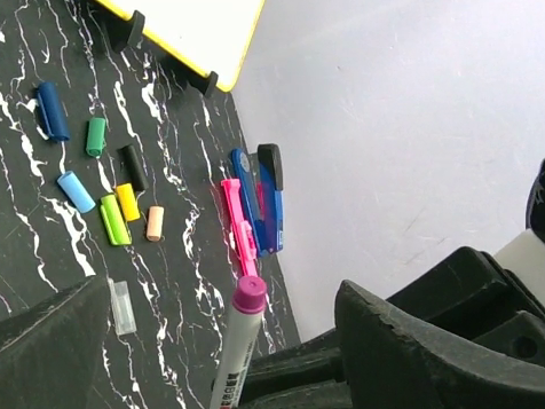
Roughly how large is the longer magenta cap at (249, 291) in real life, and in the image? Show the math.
Real size ≈ 1.1 cm
Opposite edges: (249, 276), (249, 314)
Apparent size = 314 - 276 = 38 px
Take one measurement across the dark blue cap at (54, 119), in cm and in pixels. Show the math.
Real size ≈ 4.2 cm
Opposite edges: (45, 83), (59, 140)
Apparent size = sqrt((59 - 45)^2 + (140 - 83)^2) = 59 px
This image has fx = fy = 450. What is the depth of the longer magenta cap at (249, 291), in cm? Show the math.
Distance = focal length * real size / apparent size = 450 * 1.1 / 38 = 13.0 cm
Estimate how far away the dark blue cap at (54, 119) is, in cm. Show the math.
Distance = focal length * real size / apparent size = 450 * 4.2 / 59 = 32.0 cm
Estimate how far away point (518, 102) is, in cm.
57.2
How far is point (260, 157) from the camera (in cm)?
60.1
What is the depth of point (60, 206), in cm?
31.6
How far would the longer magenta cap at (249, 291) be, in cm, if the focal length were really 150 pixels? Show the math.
Distance = focal length * real size / apparent size = 150 * 1.1 / 38 = 4.3 cm
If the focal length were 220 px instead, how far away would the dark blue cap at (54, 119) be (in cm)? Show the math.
Distance = focal length * real size / apparent size = 220 * 4.2 / 59 = 15.7 cm
